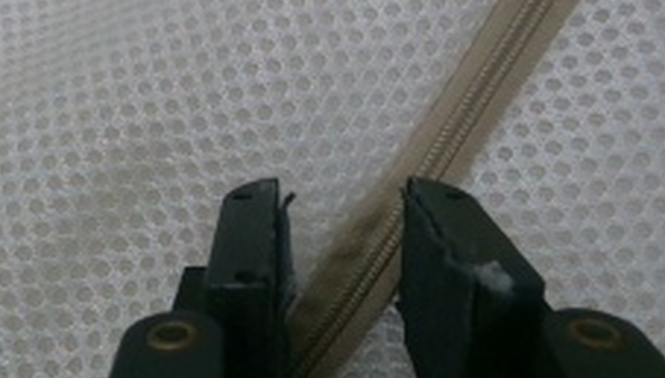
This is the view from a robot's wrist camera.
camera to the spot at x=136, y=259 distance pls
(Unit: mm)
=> 98 mm
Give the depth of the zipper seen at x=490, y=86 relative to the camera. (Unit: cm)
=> 10.8 cm
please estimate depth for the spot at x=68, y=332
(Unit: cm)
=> 9.3 cm
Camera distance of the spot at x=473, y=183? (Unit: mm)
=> 103 mm
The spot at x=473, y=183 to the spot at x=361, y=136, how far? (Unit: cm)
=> 1.9 cm
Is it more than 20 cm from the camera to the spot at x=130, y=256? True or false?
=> false
